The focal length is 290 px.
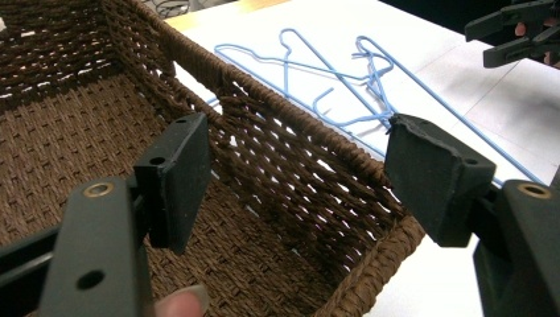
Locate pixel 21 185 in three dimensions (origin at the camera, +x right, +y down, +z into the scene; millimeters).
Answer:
(-218, 23, 240)

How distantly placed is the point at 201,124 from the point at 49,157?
0.244 m

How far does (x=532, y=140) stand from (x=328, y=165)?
0.337m

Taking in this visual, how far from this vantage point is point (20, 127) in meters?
0.282

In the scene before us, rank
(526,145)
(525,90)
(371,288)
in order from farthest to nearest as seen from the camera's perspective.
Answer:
(525,90) > (526,145) > (371,288)

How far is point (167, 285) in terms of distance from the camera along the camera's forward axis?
19.7 cm

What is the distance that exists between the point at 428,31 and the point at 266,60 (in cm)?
33.5

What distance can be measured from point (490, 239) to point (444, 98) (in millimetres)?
375

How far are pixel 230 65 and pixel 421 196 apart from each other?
0.483 ft

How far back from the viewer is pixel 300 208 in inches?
7.50

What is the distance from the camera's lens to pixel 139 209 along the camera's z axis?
0.243ft

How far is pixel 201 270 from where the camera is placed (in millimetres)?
206

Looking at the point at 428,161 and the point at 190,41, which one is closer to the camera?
the point at 428,161

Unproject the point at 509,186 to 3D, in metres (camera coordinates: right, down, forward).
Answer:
(0.057, 0.007, 0.070)

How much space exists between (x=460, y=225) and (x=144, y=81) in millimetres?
320

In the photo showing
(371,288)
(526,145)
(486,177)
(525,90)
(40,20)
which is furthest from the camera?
(525,90)

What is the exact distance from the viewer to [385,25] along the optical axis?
532 mm

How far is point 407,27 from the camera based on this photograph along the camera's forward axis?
0.537 m

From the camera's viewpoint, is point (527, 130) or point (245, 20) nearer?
point (527, 130)

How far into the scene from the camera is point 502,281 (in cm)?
6.6

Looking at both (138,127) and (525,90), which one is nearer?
(138,127)

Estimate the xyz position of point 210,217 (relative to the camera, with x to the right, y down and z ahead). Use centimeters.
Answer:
(-5.7, 4.8, 23.5)

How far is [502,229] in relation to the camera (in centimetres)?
6.6
